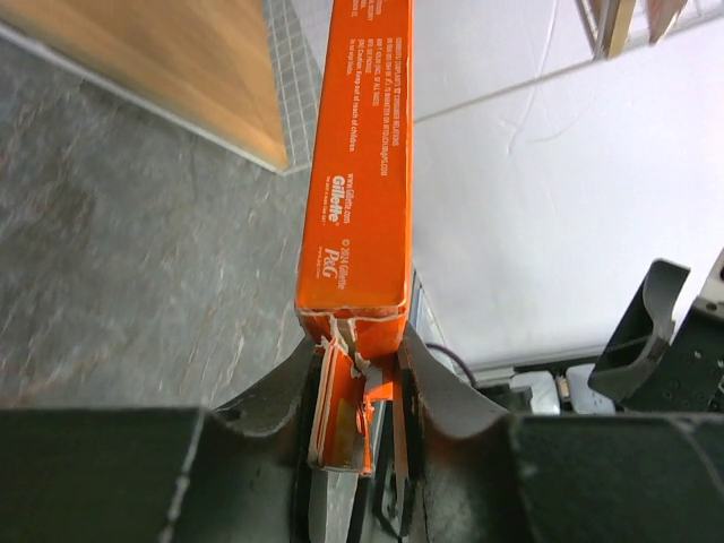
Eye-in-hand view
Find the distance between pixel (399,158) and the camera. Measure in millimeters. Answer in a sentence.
In this image, the depth of pixel (399,158) is roughly 104 mm.
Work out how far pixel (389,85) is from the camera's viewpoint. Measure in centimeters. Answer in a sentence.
From where the picture was taken, pixel (389,85) is about 11.4 cm away.
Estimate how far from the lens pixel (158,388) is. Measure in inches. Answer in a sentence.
The range from the camera to pixel (158,388) is 8.2 in.
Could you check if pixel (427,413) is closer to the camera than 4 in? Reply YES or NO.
YES.
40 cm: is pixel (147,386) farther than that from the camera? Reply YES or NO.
NO.
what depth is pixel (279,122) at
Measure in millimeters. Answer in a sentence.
Seen from the camera, pixel (279,122) lies at a depth of 357 mm.
